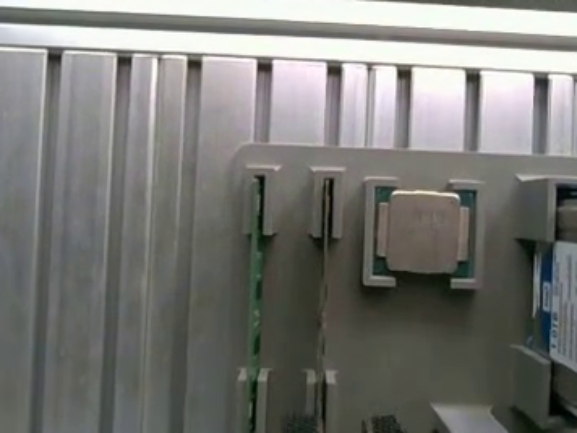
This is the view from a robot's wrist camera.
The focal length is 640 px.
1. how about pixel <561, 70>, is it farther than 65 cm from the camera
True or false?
false
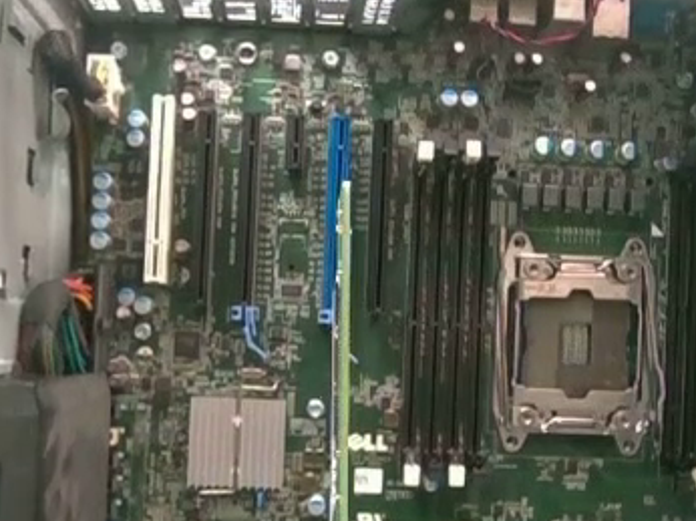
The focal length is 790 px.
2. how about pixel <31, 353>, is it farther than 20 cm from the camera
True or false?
true
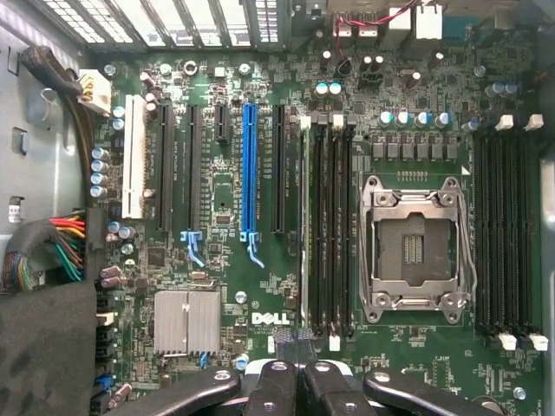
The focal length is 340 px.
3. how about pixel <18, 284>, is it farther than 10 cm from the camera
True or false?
true
